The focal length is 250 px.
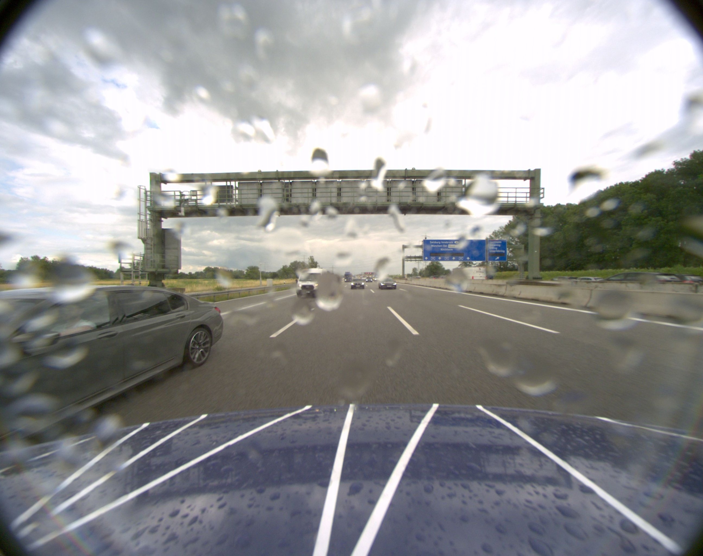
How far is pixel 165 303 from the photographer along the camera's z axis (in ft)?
13.3

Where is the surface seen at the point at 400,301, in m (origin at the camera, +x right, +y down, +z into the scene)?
(3.14, 1.38, 16.31)

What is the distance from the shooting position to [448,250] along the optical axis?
211ft

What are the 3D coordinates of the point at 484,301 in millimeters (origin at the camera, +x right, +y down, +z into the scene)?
(8081, 1249, 15157)

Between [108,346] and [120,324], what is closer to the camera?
[108,346]

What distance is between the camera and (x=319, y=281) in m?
19.6

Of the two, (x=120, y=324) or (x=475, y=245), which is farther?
(x=475, y=245)

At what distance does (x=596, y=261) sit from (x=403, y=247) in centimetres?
5828

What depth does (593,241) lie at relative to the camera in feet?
239

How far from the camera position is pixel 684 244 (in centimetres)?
6021

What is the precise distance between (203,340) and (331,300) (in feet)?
42.6

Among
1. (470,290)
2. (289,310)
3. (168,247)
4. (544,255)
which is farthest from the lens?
(470,290)

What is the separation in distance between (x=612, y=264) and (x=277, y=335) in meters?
104

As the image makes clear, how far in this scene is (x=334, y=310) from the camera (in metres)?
12.5

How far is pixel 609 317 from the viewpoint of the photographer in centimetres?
882

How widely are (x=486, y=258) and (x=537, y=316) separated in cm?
6180

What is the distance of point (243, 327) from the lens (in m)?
8.73

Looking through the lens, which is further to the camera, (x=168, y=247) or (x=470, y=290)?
(x=470, y=290)

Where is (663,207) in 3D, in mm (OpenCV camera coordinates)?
(72751, -17180, 57847)

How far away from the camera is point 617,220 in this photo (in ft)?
220

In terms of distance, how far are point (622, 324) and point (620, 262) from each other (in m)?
86.1

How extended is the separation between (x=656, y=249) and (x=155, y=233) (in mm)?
96901

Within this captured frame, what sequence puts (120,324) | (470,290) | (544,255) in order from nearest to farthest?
(120,324) < (544,255) < (470,290)
